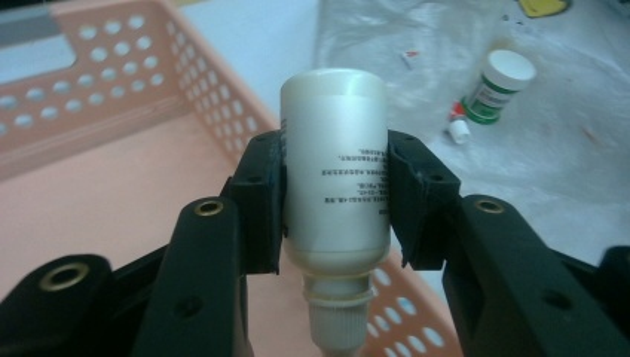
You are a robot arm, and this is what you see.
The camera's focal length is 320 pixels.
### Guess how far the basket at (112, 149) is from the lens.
About 23.8 centimetres.

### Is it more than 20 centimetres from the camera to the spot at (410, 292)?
No.

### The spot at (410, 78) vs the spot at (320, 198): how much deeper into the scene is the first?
About 24.7 centimetres.

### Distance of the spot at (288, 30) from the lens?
About 35.1 centimetres.

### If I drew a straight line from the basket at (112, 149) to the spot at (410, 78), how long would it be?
About 27.6 centimetres.

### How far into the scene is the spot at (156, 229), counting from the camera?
About 20.7 centimetres.

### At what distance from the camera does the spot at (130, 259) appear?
About 19.4 centimetres.

